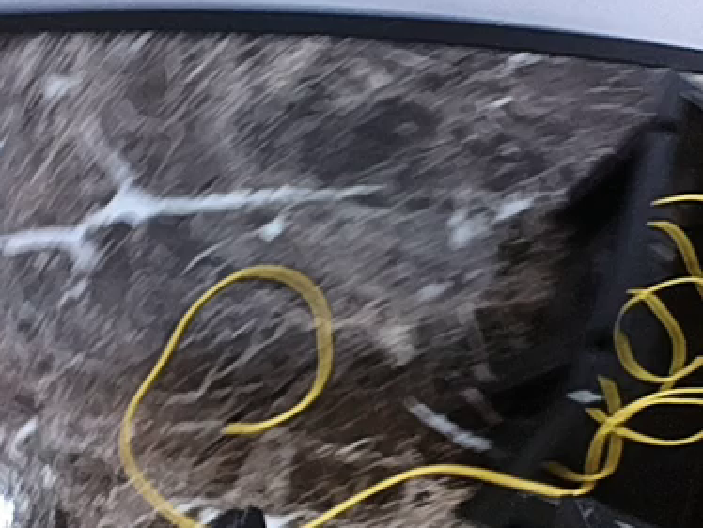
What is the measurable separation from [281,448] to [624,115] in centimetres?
23.8

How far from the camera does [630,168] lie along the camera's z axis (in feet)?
0.74

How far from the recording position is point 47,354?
218 millimetres

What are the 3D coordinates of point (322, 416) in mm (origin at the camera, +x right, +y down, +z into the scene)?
(-11, 55, 231)

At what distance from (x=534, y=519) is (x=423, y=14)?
26.1 cm

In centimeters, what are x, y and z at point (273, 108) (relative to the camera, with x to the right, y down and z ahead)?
(-3.4, -6.7, 27.2)

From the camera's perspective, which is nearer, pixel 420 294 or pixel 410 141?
pixel 420 294

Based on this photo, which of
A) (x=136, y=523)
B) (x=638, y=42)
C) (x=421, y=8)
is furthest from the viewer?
(x=638, y=42)

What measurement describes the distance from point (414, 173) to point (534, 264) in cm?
6.5

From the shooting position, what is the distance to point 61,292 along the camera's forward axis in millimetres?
227

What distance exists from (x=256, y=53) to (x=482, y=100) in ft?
0.36

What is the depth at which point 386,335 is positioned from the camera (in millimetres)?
246

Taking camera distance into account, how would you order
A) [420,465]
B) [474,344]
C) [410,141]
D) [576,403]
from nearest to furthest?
[576,403] → [420,465] → [474,344] → [410,141]

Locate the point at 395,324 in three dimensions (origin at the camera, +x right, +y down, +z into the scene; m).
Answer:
(0.017, 0.023, 0.248)

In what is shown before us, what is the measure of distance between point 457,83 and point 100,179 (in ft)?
0.55

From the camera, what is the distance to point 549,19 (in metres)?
0.34

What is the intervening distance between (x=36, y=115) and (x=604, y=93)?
27.9cm

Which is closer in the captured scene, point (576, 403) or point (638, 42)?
point (576, 403)

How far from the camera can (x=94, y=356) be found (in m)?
0.22

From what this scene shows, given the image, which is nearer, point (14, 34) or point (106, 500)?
point (106, 500)

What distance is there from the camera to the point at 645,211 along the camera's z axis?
0.636ft

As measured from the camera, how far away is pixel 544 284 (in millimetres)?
267

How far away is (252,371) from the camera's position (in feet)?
0.76
